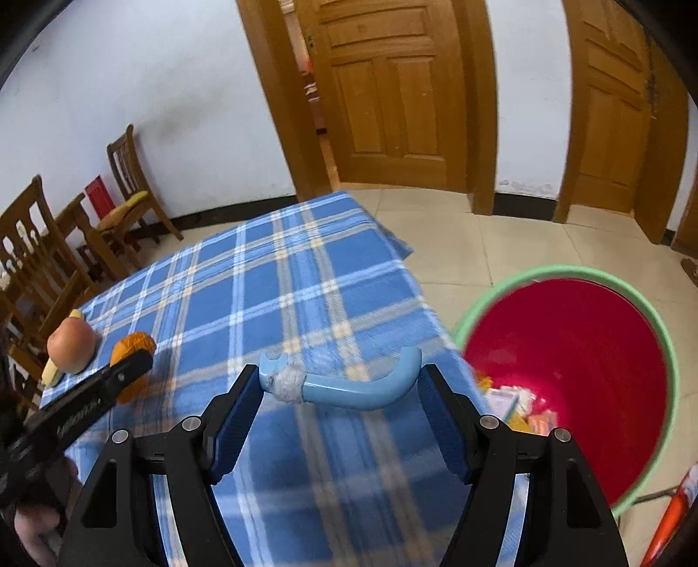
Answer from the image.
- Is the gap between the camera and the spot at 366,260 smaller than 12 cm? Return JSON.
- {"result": false}
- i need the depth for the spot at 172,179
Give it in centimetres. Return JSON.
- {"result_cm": 136.4}
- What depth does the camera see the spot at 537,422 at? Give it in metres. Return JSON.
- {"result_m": 0.277}
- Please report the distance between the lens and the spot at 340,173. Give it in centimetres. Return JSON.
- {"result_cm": 154.2}
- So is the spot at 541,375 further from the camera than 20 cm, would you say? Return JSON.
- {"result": true}
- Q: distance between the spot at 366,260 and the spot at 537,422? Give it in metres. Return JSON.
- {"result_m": 0.331}
